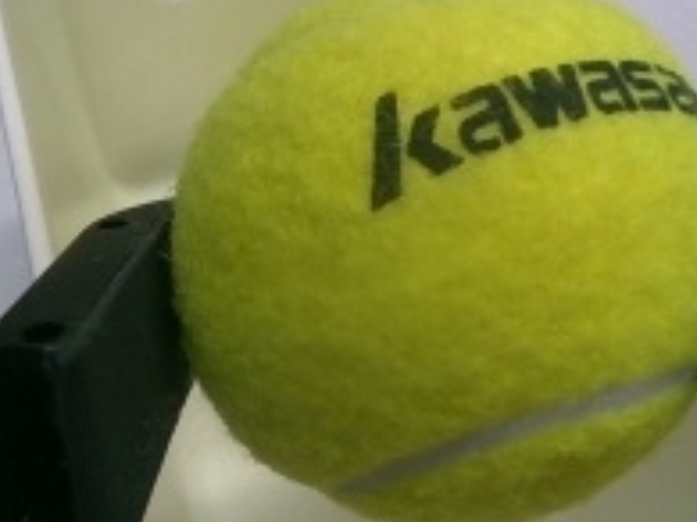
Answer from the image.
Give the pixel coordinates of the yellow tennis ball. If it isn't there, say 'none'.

(455, 241)

